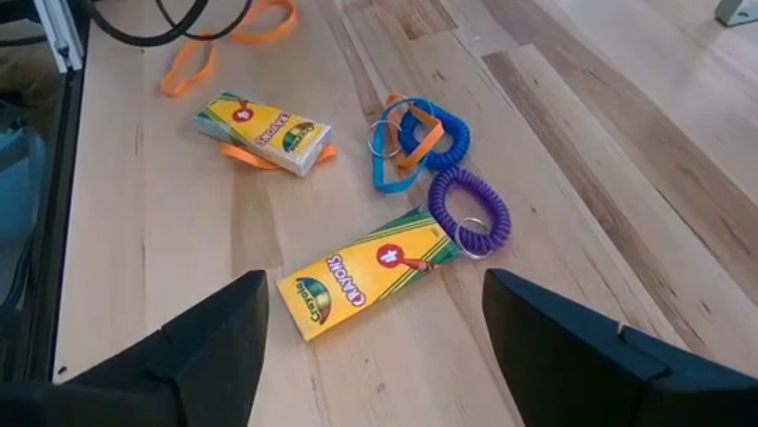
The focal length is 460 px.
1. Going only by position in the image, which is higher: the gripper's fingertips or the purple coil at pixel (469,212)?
In the image, the purple coil at pixel (469,212) appears higher than the gripper's fingertips.
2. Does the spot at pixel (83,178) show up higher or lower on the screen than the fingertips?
In the photo, the spot at pixel (83,178) appears higher than the fingertips.
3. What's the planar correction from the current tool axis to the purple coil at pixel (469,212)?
Aligning the claw with the purple coil at pixel (469,212) in the tool frame takes 6.5 cm to the right and 4.4 cm down.
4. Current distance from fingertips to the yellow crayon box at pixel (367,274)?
13.6 cm away.
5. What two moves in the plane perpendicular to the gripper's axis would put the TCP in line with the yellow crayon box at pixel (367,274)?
It's 0.2 cm to the right and 6.4 cm down in the gripper's frame.
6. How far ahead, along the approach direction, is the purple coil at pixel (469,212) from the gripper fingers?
15.8 cm in the pointing direction.
